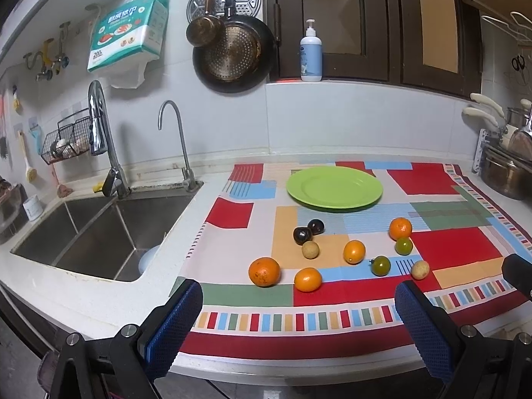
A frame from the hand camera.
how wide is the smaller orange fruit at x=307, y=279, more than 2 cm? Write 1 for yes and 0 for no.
1

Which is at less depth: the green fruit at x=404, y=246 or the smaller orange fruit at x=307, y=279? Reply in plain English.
The smaller orange fruit sits closer.

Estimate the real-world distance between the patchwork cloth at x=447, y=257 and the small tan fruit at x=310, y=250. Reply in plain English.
My estimate is 23 cm.

